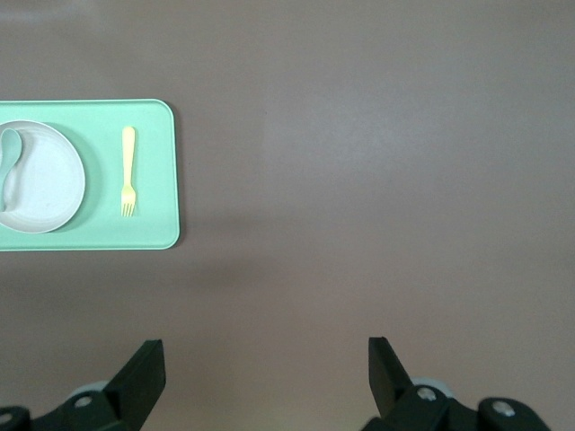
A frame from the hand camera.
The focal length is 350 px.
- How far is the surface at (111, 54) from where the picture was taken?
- 59.7 cm
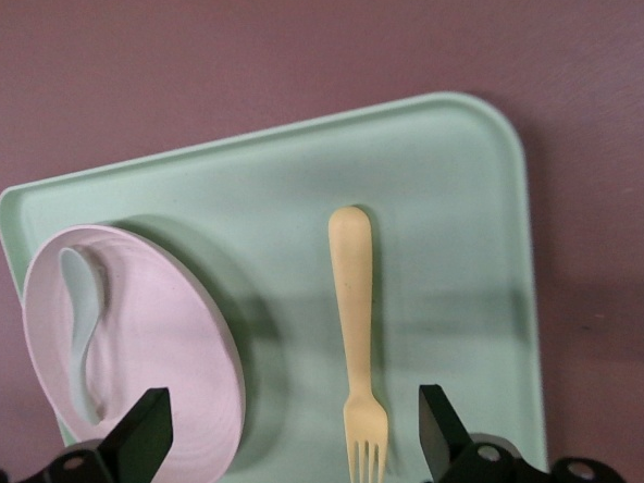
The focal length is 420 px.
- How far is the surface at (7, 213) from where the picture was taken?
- 33.7 cm
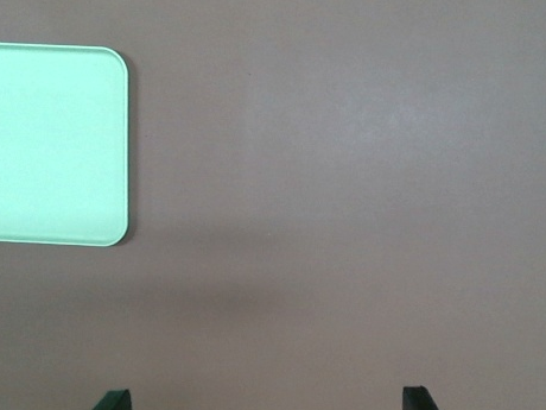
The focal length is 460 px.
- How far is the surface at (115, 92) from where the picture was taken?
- 63.5 cm
